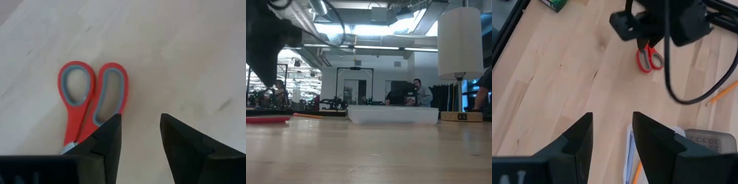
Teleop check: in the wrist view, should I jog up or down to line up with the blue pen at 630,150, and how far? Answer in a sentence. Aligning the fingers with the blue pen at 630,150, as seen in the wrist camera, takes a vertical move of 21.3 cm down.
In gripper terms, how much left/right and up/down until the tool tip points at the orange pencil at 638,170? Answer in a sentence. To center the orange pencil at 638,170 on the tool axis, the gripper moves 8.4 cm to the right and 25.3 cm down.
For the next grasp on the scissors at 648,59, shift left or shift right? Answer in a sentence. With respect to the fingers, the scissors at 648,59 are located on the right.
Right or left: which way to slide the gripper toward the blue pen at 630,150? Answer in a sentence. Relative to the end effector, the blue pen at 630,150 falls on the right.
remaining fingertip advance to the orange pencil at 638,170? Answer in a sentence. The approach-axis offset between the TCP and the orange pencil at 638,170 is 19.9 cm.
